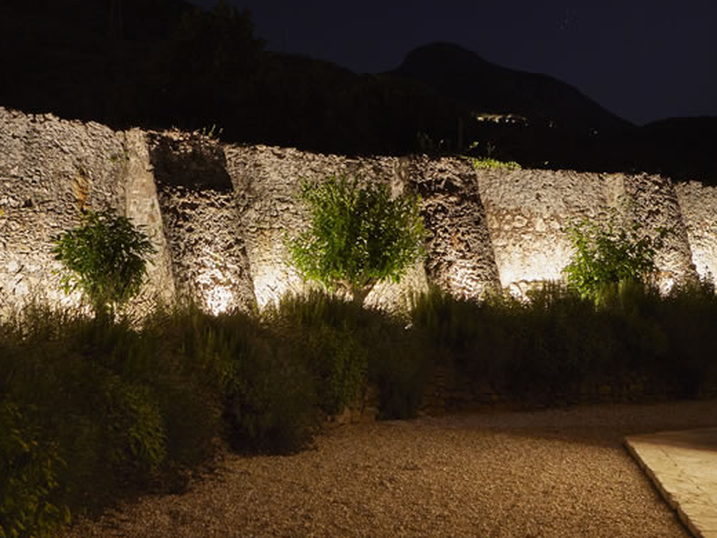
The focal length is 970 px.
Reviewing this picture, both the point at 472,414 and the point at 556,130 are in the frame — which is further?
the point at 556,130

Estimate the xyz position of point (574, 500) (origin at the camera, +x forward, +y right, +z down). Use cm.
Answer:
(550, 119, 128)

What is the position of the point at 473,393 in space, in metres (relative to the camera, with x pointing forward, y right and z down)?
(9.19, 1.06, 1.17)

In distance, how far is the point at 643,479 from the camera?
240 inches

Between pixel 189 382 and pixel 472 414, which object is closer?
pixel 189 382

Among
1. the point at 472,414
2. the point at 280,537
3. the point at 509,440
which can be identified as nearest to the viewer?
the point at 280,537

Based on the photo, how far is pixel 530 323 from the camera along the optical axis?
961cm

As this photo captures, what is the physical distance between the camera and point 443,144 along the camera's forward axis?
23914 millimetres

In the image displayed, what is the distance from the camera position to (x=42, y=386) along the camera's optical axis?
15.1 ft

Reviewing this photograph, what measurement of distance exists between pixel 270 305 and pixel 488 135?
2003 centimetres

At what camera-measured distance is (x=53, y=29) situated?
114ft

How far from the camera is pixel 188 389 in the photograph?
594 centimetres

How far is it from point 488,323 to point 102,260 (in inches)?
146

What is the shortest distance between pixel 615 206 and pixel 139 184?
786cm

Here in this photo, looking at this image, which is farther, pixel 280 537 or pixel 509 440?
pixel 509 440

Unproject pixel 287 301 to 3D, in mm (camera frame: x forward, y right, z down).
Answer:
(8567, -637, 287)

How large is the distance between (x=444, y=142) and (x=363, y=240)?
1426cm

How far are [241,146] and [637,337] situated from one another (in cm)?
467

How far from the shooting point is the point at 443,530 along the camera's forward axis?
4845 mm

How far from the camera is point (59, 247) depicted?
8.24 metres

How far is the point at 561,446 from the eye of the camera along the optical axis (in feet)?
23.3

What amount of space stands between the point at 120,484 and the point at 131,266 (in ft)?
11.0

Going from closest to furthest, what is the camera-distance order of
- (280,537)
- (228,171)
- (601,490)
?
1. (280,537)
2. (601,490)
3. (228,171)
